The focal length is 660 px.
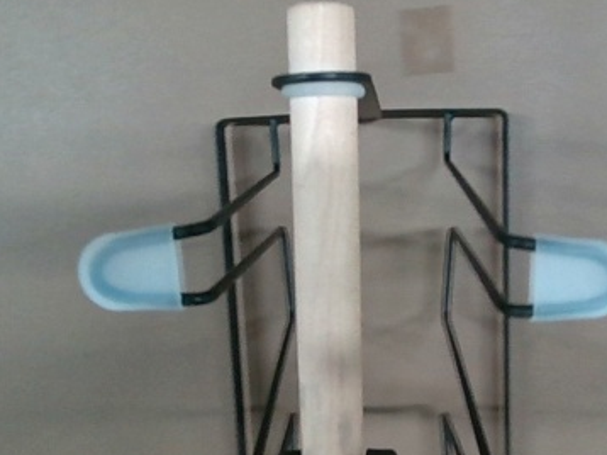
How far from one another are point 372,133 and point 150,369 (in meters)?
0.159

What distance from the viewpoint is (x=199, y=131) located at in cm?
31.7

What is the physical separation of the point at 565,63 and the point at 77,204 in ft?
0.785

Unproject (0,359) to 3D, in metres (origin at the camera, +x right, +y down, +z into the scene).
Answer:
(-0.150, 0.066, 0.344)

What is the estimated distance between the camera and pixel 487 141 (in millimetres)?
299

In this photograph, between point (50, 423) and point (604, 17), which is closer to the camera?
point (604, 17)

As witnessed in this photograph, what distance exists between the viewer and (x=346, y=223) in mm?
132

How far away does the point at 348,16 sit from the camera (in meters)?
0.129

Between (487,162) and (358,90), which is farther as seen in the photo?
(487,162)

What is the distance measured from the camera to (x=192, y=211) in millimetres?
322

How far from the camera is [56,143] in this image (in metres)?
0.327

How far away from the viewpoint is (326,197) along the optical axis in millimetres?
130

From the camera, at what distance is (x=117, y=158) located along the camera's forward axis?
0.324 m

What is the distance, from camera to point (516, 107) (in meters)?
0.295

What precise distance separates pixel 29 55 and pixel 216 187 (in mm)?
106

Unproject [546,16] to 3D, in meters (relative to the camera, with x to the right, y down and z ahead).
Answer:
(0.110, -0.096, 0.289)

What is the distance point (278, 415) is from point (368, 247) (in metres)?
0.095

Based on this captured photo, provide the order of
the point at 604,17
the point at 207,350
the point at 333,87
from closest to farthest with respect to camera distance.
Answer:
1. the point at 333,87
2. the point at 604,17
3. the point at 207,350

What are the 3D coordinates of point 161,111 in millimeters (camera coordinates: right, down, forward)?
(-65, -54, 318)

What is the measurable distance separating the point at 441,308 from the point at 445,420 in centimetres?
5.7

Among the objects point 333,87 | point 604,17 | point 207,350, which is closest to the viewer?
point 333,87

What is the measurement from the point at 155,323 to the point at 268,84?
0.421ft

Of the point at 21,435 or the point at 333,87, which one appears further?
the point at 21,435
